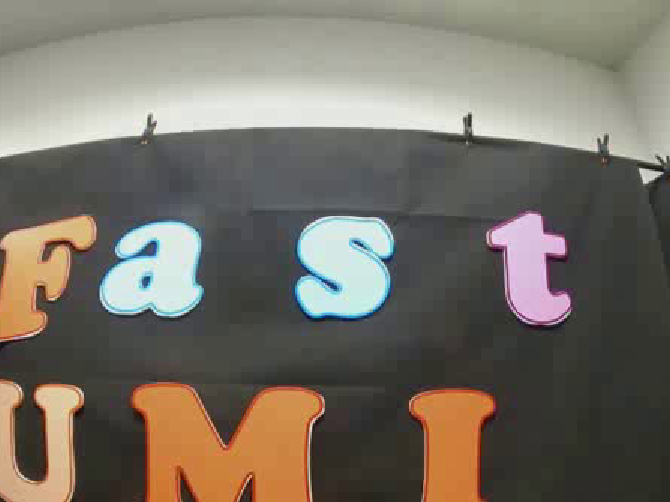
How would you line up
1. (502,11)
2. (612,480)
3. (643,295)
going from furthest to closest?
(502,11) > (643,295) > (612,480)

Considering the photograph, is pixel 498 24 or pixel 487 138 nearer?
pixel 487 138

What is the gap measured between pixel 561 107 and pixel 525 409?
7.000 feet

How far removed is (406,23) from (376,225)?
2.102m

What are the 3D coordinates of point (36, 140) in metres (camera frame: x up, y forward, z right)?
(0.734, 2.049, -1.507)

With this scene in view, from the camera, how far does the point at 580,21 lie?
2.171 meters

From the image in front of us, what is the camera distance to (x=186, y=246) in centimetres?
101.2

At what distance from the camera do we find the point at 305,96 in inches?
86.88

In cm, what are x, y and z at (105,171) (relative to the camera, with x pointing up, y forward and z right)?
(26.4, 114.7, -59.6)

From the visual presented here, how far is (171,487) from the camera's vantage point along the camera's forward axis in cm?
73.0

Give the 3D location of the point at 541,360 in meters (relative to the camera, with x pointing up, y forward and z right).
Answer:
(-0.240, 0.882, 0.419)

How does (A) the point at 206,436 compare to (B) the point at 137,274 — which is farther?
(B) the point at 137,274

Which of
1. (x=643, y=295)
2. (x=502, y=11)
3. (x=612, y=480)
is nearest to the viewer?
(x=612, y=480)

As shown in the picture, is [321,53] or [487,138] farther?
[321,53]

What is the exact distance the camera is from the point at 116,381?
2.758ft

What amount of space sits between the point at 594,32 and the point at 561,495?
2.705 metres

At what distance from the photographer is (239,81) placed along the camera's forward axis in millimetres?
2240

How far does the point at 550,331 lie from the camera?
91.6cm

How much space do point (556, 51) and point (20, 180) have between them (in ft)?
9.090

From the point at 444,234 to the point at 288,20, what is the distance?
2.127 meters

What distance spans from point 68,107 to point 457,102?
78.02 inches

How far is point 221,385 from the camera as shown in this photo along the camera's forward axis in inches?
33.13

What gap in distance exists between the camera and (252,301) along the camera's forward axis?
36.97 inches
